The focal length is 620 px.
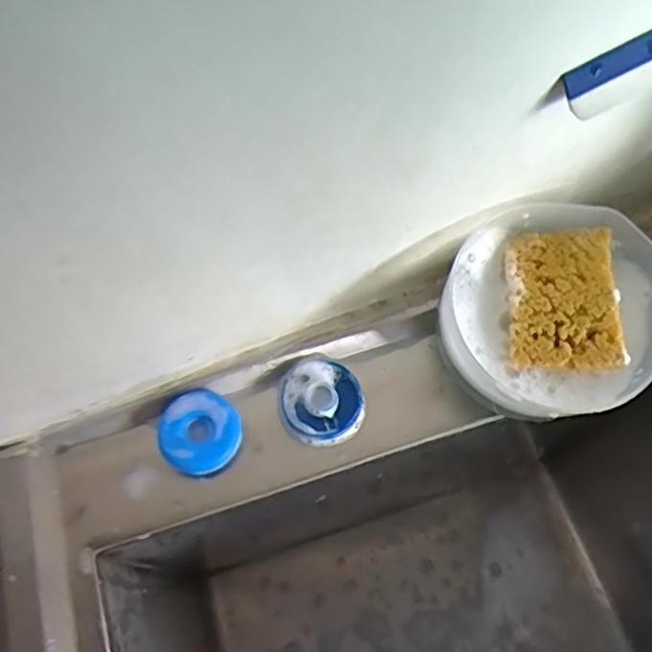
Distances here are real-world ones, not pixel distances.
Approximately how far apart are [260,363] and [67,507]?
0.161 metres

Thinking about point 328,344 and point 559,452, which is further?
point 559,452

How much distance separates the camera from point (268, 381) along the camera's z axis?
1.471 feet

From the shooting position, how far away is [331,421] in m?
0.436

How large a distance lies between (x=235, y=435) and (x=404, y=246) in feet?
0.564

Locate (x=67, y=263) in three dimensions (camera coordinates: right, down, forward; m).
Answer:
(-0.122, -0.030, 0.290)

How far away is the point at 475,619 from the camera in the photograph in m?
0.711

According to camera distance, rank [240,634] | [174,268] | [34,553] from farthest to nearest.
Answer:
[240,634] → [34,553] → [174,268]

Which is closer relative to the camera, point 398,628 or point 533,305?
point 533,305

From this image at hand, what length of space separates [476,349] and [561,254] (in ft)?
0.291

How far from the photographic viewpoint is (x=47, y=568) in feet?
1.279

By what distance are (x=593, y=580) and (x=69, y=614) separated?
59.5 centimetres

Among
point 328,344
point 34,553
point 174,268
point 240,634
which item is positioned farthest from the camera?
point 240,634

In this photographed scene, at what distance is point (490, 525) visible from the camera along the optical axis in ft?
2.454

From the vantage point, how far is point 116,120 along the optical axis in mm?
176

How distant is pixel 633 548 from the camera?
2.110 ft

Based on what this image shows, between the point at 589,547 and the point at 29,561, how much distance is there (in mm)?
614

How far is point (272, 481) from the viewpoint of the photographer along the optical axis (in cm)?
42.3

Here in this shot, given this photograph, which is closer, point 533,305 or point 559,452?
point 533,305

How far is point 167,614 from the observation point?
68.6cm

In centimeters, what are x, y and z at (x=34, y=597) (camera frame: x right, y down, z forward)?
(-18.0, 16.8, 38.0)

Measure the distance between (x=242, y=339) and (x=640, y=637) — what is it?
22.63 inches

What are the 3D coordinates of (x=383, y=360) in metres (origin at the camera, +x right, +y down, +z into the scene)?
(0.043, 0.026, 0.464)
